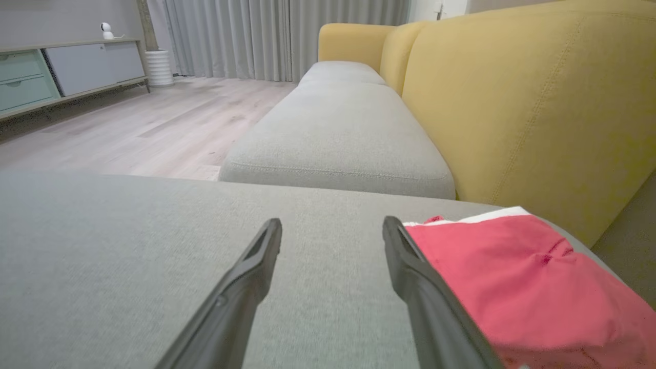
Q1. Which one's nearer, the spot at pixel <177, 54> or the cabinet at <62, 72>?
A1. The cabinet at <62, 72>

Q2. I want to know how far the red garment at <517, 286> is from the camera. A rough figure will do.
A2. 0.2 m

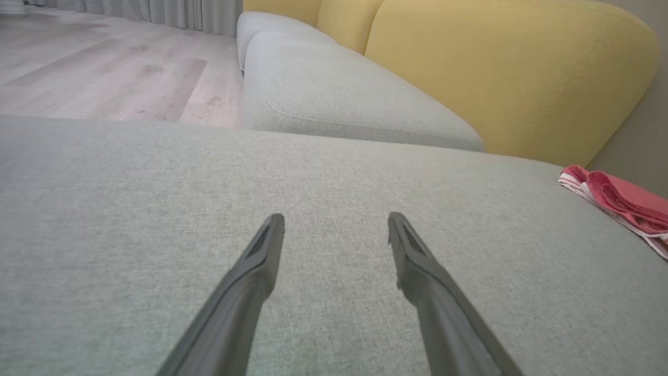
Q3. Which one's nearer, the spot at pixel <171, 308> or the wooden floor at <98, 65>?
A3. The spot at pixel <171, 308>

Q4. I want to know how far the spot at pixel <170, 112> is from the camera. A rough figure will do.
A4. 1.1 m

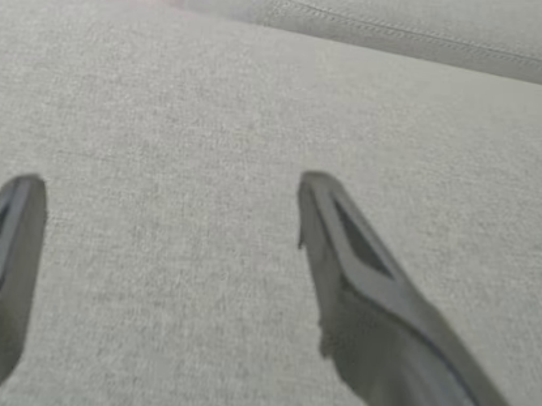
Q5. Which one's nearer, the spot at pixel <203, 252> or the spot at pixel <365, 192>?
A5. The spot at pixel <203, 252>

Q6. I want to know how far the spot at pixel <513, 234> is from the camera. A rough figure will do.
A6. 0.3 m

